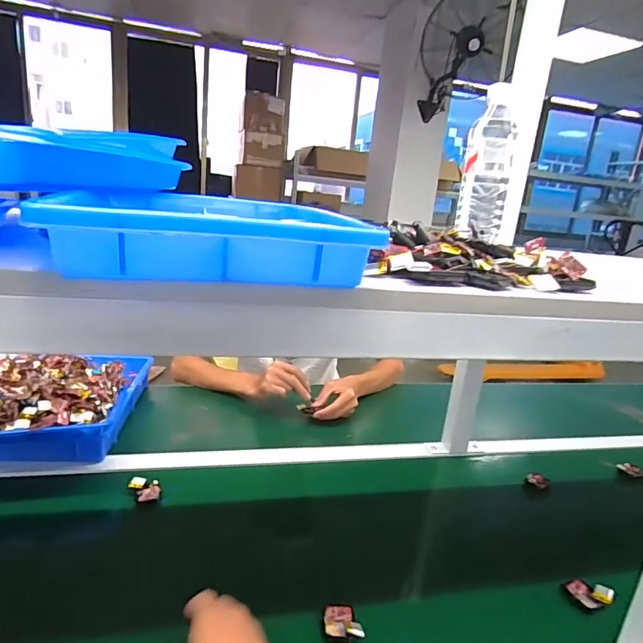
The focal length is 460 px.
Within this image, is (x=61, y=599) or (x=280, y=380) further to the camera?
(x=280, y=380)

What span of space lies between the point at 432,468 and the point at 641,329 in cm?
54.5

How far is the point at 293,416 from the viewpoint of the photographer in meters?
0.990

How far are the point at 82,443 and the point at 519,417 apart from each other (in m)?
1.135

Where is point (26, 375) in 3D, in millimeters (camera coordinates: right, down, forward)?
(-503, 93, 776)

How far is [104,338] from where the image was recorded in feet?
1.061

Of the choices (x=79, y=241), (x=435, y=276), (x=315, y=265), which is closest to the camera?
(x=79, y=241)

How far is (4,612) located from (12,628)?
24mm

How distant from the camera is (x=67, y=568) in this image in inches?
25.43

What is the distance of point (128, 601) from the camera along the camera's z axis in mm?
635

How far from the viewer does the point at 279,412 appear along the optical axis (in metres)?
0.990

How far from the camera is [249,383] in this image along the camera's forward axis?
3.284 feet

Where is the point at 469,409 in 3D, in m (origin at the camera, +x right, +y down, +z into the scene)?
(0.281, 0.167, 0.865)

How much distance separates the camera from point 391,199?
261.9 centimetres

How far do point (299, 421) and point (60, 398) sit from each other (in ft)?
1.519

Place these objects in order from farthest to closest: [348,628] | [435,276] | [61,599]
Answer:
[61,599] → [348,628] → [435,276]

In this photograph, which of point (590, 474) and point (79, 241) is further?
point (590, 474)

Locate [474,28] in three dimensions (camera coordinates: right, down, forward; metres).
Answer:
(0.692, -1.323, 2.059)

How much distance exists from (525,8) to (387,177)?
2.010 metres

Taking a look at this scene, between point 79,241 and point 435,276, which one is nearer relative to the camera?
point 79,241

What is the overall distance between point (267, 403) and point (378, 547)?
407 mm

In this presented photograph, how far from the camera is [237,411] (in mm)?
980

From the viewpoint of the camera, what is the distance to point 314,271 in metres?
0.308
